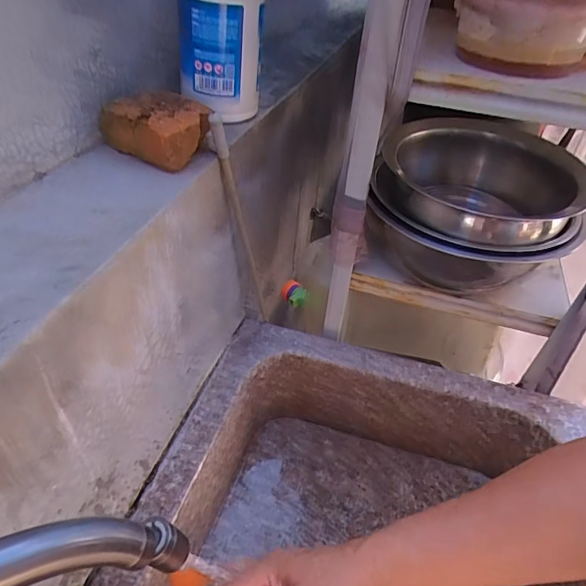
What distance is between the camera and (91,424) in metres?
0.39

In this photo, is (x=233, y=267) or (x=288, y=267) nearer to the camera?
(x=233, y=267)

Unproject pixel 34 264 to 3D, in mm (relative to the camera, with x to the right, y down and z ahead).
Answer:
(-196, -21, 336)

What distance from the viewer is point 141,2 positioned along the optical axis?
490 millimetres

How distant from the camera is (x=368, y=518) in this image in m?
0.67

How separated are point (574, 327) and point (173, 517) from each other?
546 millimetres

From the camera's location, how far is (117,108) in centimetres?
45.7

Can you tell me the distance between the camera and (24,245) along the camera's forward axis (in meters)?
0.35

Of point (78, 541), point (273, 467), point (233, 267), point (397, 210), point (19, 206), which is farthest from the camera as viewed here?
point (273, 467)

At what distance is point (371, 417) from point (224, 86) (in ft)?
1.74

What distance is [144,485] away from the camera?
52.5 centimetres

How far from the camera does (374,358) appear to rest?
67.7cm

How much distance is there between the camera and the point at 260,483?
701 mm

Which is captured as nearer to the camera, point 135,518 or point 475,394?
point 135,518

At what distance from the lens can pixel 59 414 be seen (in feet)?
1.12

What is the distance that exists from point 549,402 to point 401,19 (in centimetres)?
52.9

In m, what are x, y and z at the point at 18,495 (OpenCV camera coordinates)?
(-0.198, 0.146, 0.320)

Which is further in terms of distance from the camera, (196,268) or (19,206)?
(196,268)

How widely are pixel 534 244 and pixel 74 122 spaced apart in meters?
0.53

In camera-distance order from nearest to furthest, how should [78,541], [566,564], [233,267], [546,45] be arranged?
[78,541], [566,564], [546,45], [233,267]

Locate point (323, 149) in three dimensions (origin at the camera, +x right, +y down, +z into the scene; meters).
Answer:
(0.065, -0.309, 0.952)

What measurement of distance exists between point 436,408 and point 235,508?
0.34m

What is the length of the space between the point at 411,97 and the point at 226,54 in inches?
8.53
